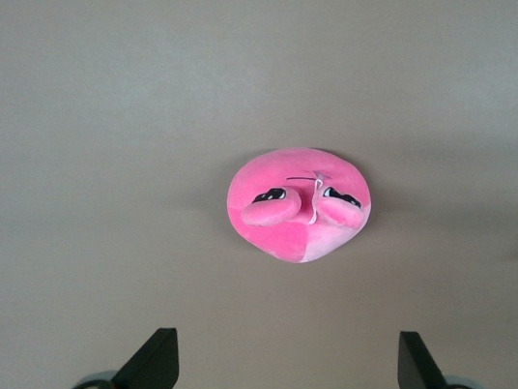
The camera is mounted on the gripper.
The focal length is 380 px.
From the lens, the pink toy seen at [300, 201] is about 411 mm away.
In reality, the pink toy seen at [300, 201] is 183 mm wide.
